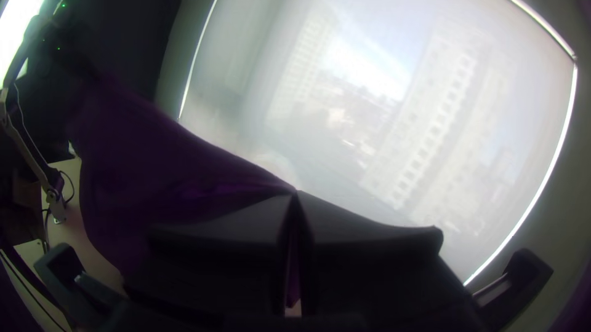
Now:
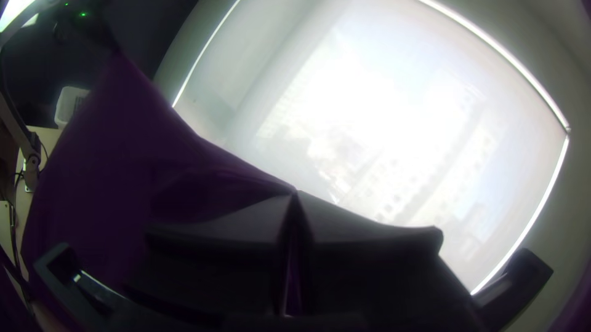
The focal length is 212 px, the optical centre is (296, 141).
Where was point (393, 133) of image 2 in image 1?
[406, 88]
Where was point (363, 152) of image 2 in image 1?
[380, 112]
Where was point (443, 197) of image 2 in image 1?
[468, 145]
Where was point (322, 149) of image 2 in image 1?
[339, 117]
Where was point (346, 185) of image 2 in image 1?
[370, 148]
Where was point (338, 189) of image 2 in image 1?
[364, 154]
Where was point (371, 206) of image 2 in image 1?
[398, 165]
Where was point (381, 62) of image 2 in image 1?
[380, 20]
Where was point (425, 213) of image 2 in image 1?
[453, 164]
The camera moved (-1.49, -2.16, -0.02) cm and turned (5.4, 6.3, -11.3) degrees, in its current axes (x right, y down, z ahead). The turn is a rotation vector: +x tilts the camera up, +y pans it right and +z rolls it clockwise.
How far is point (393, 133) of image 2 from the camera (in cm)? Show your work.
Same point in image 1: (406, 88)
Lens distortion: too large to triangulate
Depth by eye ≈ 71.6 cm
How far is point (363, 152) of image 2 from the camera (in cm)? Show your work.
Same point in image 1: (380, 112)
Lens distortion: too large to triangulate
Depth by eye ≈ 75.8 cm
